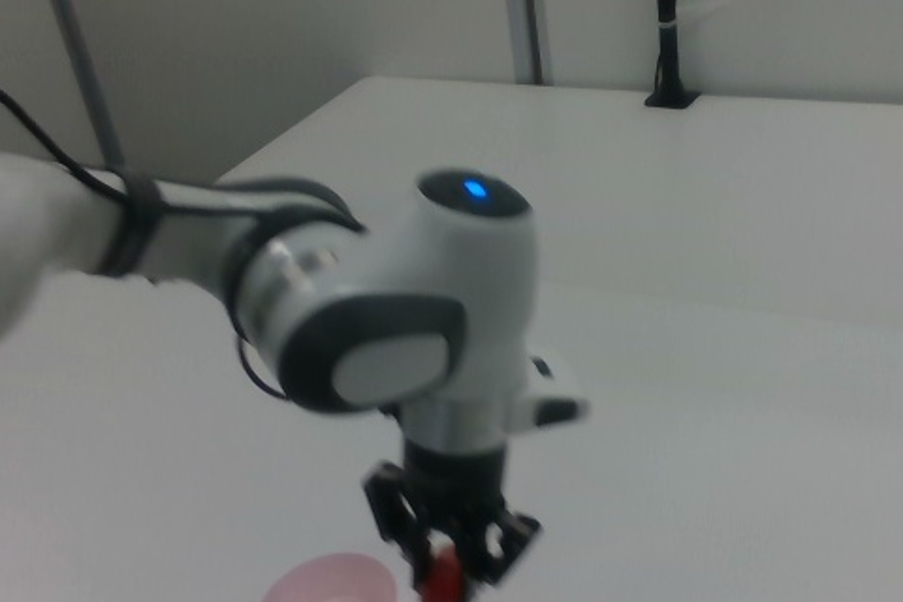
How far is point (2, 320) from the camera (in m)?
0.528
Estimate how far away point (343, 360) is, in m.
0.634
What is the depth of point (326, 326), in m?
0.628
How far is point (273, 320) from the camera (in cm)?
64.1
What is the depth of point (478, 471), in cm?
76.8
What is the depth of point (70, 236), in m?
0.623
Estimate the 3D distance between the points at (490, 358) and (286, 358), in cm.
13.4
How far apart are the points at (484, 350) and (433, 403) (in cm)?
5.1
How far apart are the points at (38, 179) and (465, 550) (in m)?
0.401
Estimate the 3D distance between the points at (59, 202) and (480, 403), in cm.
27.7
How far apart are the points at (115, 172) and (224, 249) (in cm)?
7.9
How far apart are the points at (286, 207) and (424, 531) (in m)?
0.271
